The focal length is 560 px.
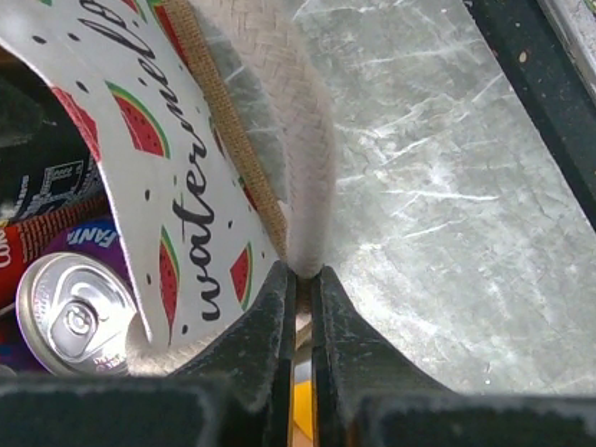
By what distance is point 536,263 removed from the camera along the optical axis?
0.267 meters

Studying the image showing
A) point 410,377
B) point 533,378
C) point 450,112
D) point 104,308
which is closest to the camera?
point 410,377

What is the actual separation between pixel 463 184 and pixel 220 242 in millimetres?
126

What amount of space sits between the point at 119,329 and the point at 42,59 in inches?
3.87

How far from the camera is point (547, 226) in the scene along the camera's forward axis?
261mm

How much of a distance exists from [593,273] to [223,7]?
0.777 feet

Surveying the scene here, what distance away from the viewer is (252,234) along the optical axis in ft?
0.765

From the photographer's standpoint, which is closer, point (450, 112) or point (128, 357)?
point (128, 357)

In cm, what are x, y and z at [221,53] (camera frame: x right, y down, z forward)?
(-3.9, -8.6, 28.5)

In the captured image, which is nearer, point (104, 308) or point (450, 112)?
point (104, 308)

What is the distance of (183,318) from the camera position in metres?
0.175

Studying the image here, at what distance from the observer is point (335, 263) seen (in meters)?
0.297

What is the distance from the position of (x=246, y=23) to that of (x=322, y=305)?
0.062 meters

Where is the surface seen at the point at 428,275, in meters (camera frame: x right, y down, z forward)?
(0.066, 0.026, 0.284)

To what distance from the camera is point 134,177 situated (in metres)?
0.162

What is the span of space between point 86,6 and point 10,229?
3.58 inches

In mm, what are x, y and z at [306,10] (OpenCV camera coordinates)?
(4, -102, 267)

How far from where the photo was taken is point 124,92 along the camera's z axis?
17.2cm

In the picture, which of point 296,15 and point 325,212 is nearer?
point 325,212

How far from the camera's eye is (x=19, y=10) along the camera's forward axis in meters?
0.159

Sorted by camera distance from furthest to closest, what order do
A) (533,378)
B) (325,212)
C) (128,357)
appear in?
(533,378) → (128,357) → (325,212)

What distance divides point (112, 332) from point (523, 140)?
194mm

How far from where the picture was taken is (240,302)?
0.208 meters
